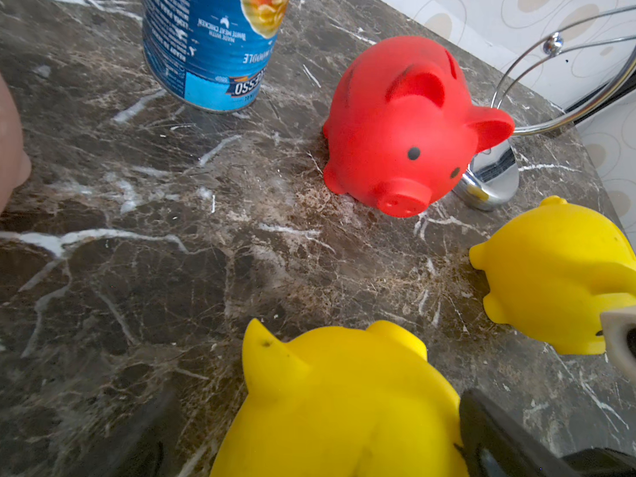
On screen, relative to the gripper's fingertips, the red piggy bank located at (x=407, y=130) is higher.
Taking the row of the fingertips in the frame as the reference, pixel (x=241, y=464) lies below it.
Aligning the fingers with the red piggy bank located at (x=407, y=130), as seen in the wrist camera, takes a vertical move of 6.6 centimeters up.
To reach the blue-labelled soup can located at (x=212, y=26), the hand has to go left.
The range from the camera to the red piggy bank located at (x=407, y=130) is 16.9 centimeters.
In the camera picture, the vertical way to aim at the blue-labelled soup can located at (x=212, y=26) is up.
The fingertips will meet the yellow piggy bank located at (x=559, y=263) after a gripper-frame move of 18.5 centimeters right, 2.4 centimeters down and 12.6 centimeters forward.
